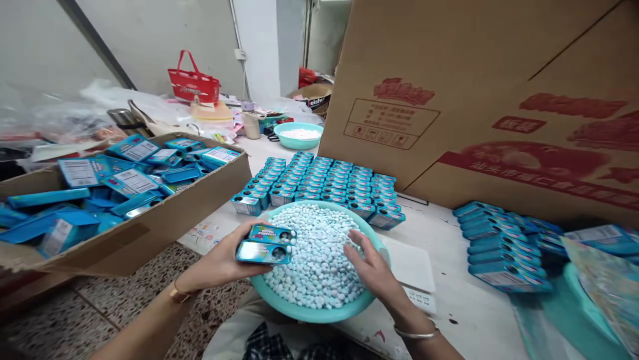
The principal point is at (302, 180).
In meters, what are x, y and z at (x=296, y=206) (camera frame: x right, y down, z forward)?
(-0.017, 0.101, 0.449)

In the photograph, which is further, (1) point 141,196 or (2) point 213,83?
(2) point 213,83

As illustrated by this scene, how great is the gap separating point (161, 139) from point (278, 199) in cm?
52.6

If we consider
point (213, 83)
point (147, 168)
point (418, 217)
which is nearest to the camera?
point (147, 168)

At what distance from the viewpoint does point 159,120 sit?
29.98 inches

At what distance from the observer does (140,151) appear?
49.7cm

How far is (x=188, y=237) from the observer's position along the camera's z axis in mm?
458

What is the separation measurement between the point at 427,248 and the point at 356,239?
32.8 cm

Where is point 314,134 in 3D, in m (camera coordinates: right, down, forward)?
(0.081, -0.404, 1.046)

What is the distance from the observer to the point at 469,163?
18.56 inches

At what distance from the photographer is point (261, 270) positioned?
9.31 inches

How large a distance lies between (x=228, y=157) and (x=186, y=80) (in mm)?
839

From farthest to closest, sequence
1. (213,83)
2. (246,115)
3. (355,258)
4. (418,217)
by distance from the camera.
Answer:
(213,83), (246,115), (418,217), (355,258)

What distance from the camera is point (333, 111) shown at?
0.546m

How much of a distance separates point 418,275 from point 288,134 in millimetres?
1004

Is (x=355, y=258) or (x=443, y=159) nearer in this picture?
(x=355, y=258)

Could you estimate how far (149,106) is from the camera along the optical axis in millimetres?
772

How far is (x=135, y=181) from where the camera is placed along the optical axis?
1.415 ft

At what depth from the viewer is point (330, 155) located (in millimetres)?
712

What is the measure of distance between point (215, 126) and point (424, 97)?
985mm

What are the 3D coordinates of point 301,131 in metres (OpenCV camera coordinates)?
(-0.002, -0.422, 1.038)

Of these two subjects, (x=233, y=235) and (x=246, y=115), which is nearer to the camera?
(x=233, y=235)

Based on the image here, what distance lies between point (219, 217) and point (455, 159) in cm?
79.2
